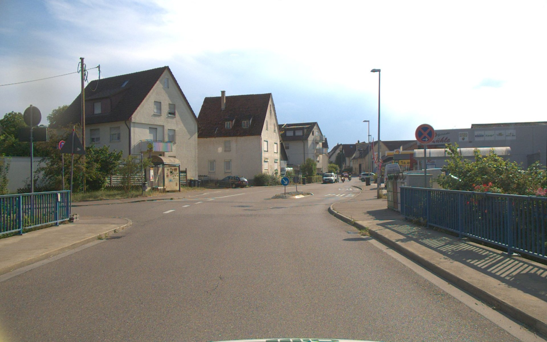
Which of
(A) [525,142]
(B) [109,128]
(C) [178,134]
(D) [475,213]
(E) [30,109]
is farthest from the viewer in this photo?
(C) [178,134]

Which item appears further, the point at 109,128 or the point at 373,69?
the point at 109,128

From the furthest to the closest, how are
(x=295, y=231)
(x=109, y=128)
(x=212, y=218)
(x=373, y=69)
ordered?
(x=109, y=128)
(x=373, y=69)
(x=212, y=218)
(x=295, y=231)

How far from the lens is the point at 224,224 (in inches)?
539

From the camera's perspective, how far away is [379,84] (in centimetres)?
3048

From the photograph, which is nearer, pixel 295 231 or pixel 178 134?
pixel 295 231

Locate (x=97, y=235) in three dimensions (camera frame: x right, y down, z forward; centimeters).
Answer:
(-460, 163, 1172)

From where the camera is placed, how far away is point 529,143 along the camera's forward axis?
35.5 meters

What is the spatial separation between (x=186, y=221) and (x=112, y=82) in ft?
135

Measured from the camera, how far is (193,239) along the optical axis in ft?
34.8

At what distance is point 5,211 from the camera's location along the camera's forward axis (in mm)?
11128

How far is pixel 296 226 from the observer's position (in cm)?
1286

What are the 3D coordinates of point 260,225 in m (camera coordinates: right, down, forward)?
(-0.49, 1.56, 13.20)

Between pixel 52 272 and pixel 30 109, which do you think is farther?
pixel 30 109

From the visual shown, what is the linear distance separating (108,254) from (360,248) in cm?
497

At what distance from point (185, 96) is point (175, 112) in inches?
85.2

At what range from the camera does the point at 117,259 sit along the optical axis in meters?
8.42

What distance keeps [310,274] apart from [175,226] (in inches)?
299

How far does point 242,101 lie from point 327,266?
61.8 m

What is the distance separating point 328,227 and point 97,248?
616cm

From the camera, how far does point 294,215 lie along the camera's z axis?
1654 cm

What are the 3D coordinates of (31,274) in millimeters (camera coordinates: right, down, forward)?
(-3969, 1623, 7415)

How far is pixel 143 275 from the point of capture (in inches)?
274
